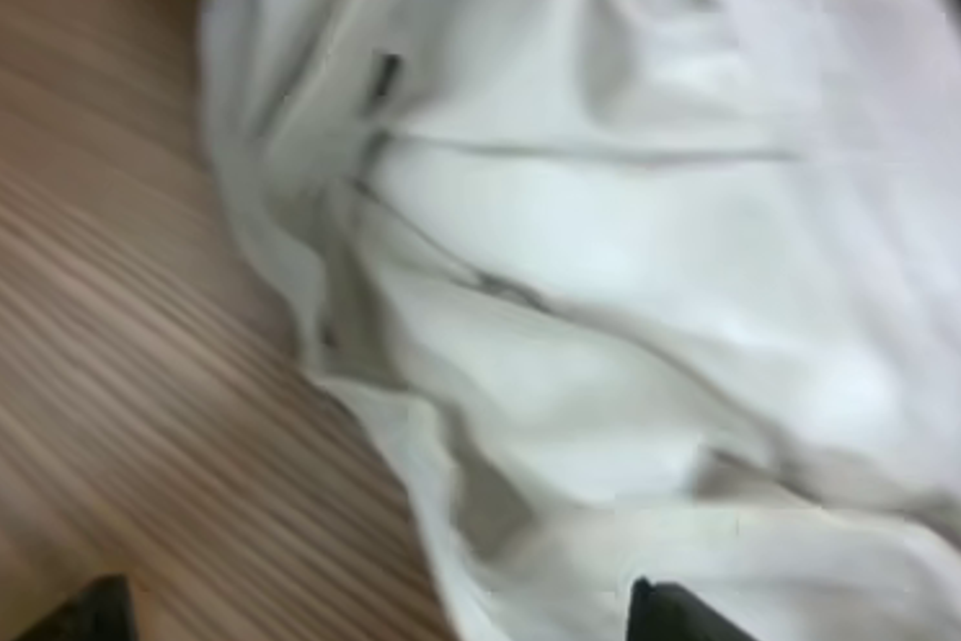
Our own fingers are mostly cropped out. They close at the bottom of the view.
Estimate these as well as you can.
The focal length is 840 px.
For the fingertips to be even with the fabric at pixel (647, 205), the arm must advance 12 centimetres.
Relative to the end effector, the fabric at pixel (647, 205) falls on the right.
